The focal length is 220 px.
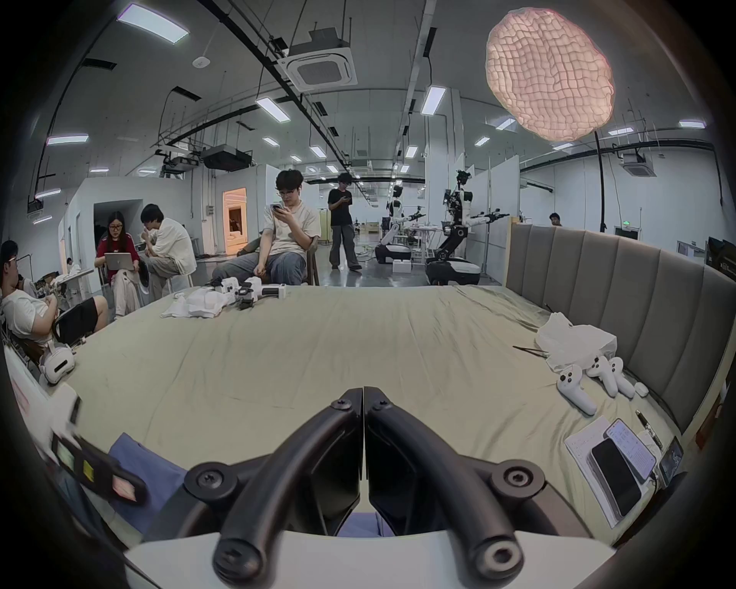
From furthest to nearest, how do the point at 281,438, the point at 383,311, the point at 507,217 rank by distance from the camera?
the point at 507,217, the point at 383,311, the point at 281,438

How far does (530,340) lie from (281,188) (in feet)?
5.801

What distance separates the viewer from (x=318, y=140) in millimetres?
6179

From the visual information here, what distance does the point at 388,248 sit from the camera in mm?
4099

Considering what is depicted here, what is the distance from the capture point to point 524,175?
20.524 ft

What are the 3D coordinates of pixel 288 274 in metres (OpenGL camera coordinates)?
(-0.450, 0.118, -1.180)

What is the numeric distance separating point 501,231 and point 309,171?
7.281m

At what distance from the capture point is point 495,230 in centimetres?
285.1

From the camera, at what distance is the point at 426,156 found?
5.303 meters

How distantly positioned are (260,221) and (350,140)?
4.426 meters

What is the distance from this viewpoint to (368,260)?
4674 millimetres

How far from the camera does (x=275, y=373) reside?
17.15 inches

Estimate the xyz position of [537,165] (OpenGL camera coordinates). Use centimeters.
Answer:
(612.5, 470.3, -535.2)

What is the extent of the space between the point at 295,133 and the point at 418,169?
4.473 m

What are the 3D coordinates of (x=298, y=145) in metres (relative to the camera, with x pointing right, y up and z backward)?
(-2.519, 5.401, -6.415)

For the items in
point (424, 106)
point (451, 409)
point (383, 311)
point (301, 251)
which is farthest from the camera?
point (424, 106)

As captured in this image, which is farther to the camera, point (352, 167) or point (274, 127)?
point (352, 167)

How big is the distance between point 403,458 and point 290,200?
1.796 metres

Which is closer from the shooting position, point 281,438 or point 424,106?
point 281,438

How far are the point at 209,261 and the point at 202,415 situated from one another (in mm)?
7055

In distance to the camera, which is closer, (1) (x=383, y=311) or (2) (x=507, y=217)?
(1) (x=383, y=311)

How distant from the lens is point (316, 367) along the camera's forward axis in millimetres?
469

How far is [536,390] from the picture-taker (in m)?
0.345
